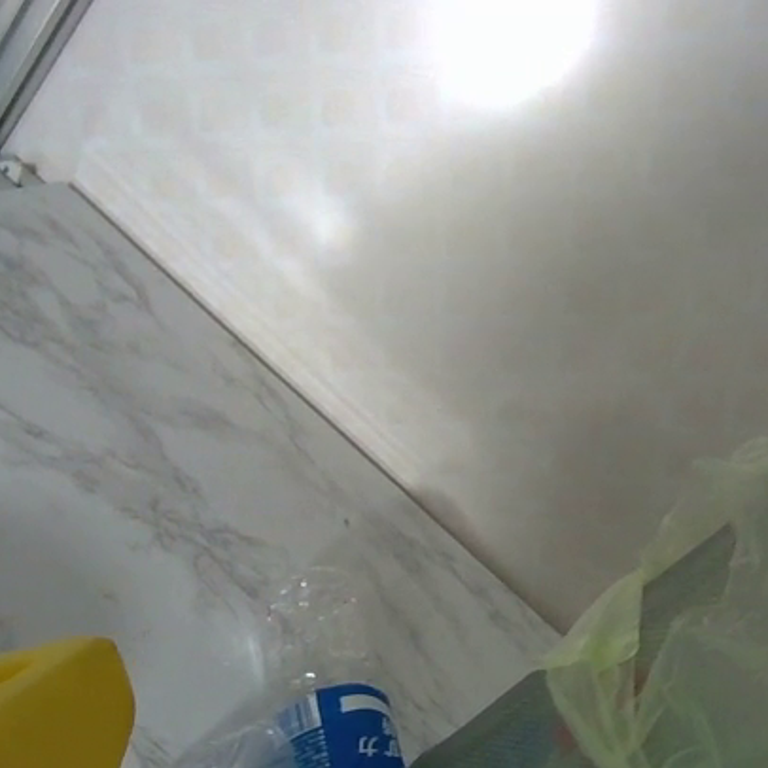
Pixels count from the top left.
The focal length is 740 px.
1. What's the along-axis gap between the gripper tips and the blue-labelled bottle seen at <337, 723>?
175 mm
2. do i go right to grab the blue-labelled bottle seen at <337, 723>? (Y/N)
N
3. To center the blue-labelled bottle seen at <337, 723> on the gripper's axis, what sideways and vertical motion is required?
left: 79 mm; down: 217 mm
